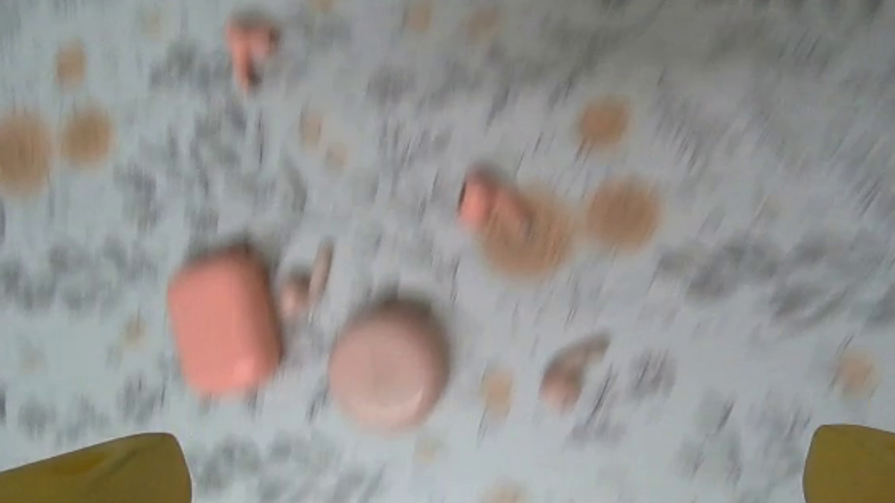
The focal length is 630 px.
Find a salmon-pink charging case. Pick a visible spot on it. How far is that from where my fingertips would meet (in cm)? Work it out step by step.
Where the fingertips would meet: at (496, 457), depth ≈ 9.3 cm
Salmon-pink charging case: at (222, 316), depth ≈ 26.4 cm
Forward = object depth - fingertip depth = 26.4 - 9.3 = 17.1 cm
Right of the fingertips ≈ -11.4 cm
Down from the fingertips ≈ 0.6 cm
Total distance = sqrt(forward^2 + right^2 + down^2) = sqrt(17.1^2 + (-11.4)^2 + 0.6^2) = 20.6 cm
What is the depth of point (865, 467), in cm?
8.0
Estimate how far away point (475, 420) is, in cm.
26.3
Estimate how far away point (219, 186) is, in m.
0.289
